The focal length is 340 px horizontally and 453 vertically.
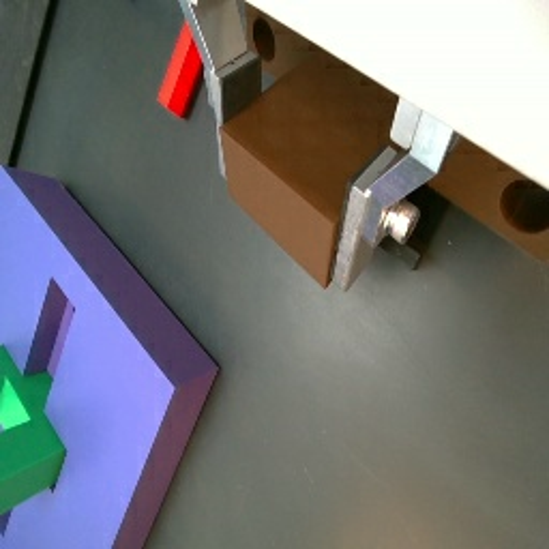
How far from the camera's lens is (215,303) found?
25.9cm

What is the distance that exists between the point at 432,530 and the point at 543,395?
0.274ft

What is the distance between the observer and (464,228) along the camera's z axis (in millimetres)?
188

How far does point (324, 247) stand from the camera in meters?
0.13

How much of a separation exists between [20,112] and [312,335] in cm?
35.8

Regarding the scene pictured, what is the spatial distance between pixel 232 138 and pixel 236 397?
15.4 cm

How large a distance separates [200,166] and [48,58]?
22.1cm

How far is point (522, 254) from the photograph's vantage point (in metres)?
0.18

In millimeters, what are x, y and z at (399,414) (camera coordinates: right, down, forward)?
(80, 63, 203)

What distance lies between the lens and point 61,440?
25.7 centimetres

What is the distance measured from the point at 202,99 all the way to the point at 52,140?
19.0 centimetres

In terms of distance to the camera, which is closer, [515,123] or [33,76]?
[515,123]

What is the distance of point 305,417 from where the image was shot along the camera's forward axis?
0.749ft

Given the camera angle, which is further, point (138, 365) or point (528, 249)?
point (138, 365)

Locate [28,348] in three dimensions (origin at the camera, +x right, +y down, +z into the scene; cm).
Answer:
(-19.7, 4.4, 27.4)

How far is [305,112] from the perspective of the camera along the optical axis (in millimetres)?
154

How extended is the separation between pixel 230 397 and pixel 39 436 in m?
0.15

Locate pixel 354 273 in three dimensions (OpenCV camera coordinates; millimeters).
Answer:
(35, -1, 137)

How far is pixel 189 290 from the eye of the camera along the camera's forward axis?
0.27m

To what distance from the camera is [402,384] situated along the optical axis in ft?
0.66

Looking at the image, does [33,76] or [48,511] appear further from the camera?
[33,76]

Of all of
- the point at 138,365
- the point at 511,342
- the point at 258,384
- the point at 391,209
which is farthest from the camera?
the point at 258,384

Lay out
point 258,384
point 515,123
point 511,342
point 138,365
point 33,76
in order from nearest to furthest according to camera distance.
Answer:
1. point 515,123
2. point 511,342
3. point 138,365
4. point 258,384
5. point 33,76
